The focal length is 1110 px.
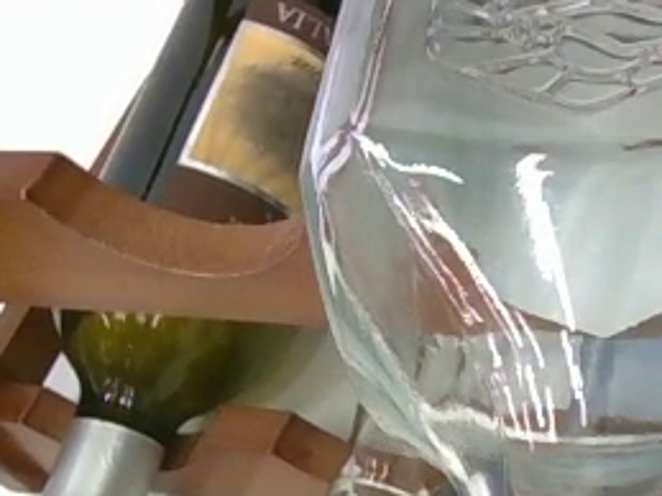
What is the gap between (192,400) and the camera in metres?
0.356

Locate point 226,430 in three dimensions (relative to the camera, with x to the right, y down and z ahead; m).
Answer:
(-0.029, 0.055, 0.340)

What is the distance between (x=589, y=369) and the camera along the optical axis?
0.122 m

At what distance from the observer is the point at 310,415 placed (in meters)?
0.344

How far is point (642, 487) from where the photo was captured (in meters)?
0.118

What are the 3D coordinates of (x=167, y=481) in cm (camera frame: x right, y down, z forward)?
(-5.0, 7.6, 37.3)

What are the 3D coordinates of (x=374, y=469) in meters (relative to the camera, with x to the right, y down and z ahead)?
(0.013, 0.061, 0.309)

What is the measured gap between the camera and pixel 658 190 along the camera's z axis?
0.421 ft

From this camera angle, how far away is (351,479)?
1.014 ft

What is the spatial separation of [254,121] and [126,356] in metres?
0.084

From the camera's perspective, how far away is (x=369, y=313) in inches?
5.50

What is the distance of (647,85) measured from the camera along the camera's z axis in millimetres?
134

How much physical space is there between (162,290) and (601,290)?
0.490 feet

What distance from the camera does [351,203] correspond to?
0.143 meters
